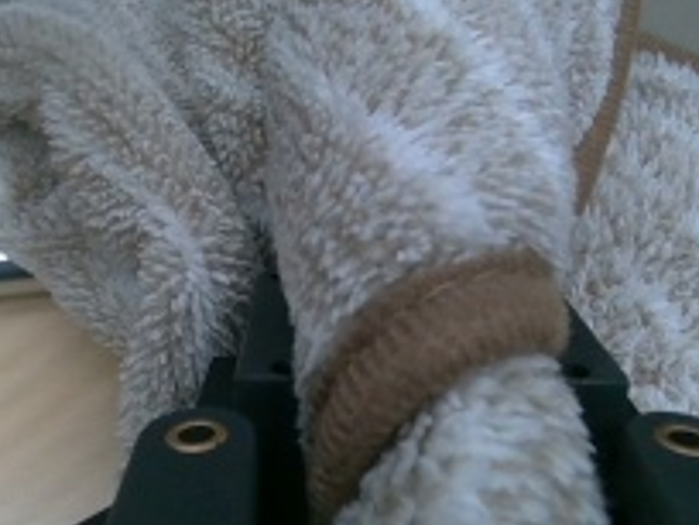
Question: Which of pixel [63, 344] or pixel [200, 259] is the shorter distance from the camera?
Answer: Pixel [200, 259]

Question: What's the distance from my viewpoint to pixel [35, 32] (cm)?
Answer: 10 cm

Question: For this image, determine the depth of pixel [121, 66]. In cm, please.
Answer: 10 cm

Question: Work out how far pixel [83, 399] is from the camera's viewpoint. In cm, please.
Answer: 12 cm

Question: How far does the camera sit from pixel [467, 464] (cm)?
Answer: 6 cm

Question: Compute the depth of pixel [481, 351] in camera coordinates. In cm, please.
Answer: 7 cm

